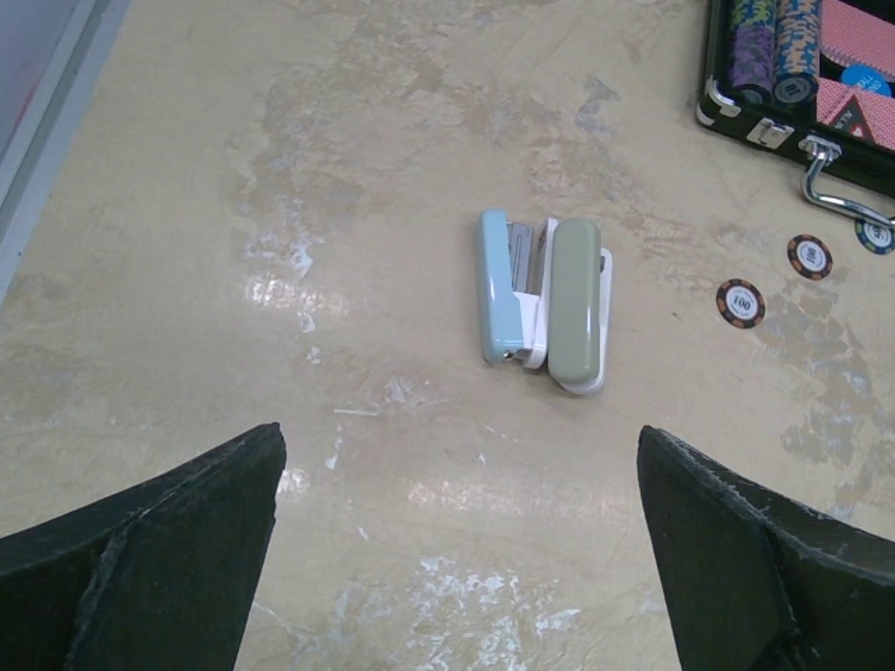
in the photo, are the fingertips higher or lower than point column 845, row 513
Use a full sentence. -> The fingertips are higher in the photo.
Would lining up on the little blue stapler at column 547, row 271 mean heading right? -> Yes.
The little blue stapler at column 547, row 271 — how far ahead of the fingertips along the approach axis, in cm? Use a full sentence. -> Measured along the approach axis, the fingertips are short of the little blue stapler at column 547, row 271 by 21.1cm.
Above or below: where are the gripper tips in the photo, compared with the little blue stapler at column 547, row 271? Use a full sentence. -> In the photo, the gripper tips are below the little blue stapler at column 547, row 271.
